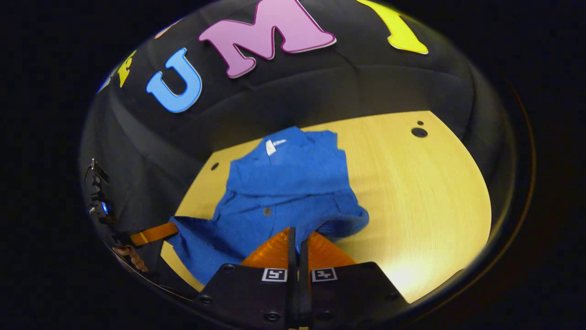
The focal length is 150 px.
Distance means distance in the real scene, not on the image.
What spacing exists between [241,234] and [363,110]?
1.858 feet

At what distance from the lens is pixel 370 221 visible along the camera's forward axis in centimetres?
22.9

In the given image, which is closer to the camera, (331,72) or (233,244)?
(233,244)

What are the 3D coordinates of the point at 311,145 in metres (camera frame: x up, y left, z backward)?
(0.082, -0.051, -0.436)

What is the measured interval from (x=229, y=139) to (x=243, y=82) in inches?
13.51

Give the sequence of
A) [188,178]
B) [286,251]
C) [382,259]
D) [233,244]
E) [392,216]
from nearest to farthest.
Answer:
[286,251]
[382,259]
[392,216]
[233,244]
[188,178]

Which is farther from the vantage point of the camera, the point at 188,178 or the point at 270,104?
the point at 188,178

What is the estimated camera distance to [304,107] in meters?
0.458

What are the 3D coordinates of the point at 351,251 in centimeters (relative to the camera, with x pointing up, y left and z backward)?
(-16.4, -10.0, -20.1)

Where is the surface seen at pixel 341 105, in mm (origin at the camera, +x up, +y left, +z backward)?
(242, -159, -433)

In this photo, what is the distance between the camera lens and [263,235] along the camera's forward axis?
27.9 cm

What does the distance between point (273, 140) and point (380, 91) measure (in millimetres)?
442

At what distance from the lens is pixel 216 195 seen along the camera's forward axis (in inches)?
18.24

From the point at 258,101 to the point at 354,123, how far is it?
0.343m

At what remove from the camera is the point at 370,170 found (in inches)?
12.11

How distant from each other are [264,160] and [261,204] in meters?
0.193

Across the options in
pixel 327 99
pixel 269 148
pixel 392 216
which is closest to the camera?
pixel 392 216

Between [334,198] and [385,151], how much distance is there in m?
0.204

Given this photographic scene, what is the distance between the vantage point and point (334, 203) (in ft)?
0.908

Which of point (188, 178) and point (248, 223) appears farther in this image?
point (188, 178)

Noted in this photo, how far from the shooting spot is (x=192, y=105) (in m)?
0.437

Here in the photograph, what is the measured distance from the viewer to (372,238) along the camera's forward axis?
0.204m

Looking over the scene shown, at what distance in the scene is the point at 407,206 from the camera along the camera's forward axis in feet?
0.692
